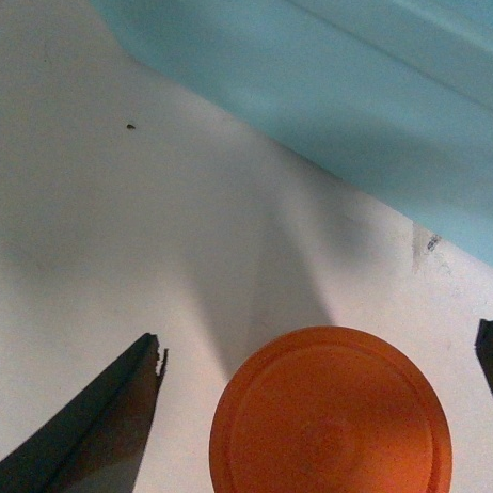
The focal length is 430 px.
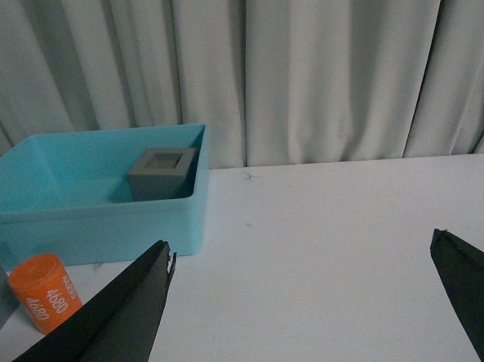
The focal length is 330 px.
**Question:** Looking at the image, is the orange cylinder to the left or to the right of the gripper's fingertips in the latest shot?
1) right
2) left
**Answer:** 2) left

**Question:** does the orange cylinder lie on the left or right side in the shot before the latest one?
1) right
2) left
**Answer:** 1) right

